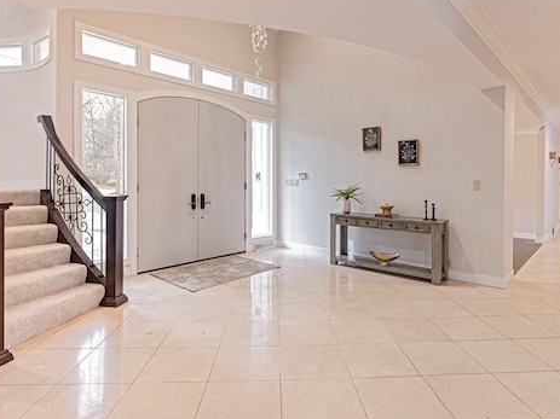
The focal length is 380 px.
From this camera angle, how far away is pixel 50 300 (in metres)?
3.16

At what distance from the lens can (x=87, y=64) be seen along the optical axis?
14.1 ft

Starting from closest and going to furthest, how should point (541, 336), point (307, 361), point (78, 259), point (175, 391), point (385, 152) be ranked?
point (175, 391) → point (307, 361) → point (541, 336) → point (78, 259) → point (385, 152)

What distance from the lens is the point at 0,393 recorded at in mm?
2117

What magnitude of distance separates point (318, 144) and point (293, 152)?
0.56 m

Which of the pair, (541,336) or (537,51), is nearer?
(541,336)

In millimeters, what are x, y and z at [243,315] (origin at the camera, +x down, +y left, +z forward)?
(977, 338, 3500)

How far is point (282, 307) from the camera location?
3.76 meters

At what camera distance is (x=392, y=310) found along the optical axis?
3.71m

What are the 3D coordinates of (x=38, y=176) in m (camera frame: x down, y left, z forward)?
(-0.41, 3.01, 4.57)

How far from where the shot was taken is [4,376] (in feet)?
7.56

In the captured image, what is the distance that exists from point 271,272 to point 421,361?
108 inches

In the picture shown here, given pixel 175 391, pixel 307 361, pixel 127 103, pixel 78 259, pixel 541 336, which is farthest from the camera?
pixel 127 103

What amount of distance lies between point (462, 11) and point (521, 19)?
780 mm

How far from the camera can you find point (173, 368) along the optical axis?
2.48 metres

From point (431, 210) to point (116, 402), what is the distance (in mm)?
4357

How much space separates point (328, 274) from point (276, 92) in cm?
355

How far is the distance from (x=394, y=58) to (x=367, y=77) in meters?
0.47

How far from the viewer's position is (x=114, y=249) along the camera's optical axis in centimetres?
367

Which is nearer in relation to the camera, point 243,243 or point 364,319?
point 364,319

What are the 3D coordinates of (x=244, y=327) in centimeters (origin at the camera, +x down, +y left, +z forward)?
(100, 30, 321)

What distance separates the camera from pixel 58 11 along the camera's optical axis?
4035 mm

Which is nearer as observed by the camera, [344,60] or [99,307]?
[99,307]
